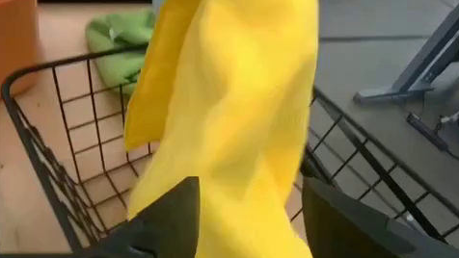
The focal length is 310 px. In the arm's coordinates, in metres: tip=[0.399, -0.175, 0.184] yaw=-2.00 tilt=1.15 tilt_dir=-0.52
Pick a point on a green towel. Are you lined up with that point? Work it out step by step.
Green towel: at (116, 31)
Where the gripper would land if lowered vertically: below the picture
Offset right in the picture ≈ -0.124 m
Offset up in the picture ≈ 0.297 m
Picture right, in the arm's axes = (cos(yaw), sin(yaw)) = (cos(-2.00), sin(-2.00)) = (-0.416, -0.909)
Picture up, in the arm's axes = (-sin(yaw), cos(yaw)) = (0.909, -0.416)
Move = offset right × picture right + offset up × picture up = -0.124 × (-0.416, -0.909) + 0.297 × (0.909, -0.416) = (0.322, -0.011) m
Target = tip + move = (0.399, -0.175) + (0.322, -0.011) = (0.721, -0.186) m
Length of the move = √(0.322² + (-0.011)²) = 0.322 m
Lined up (within 0.02 m)? 0.322 ≥ 0.02, so no
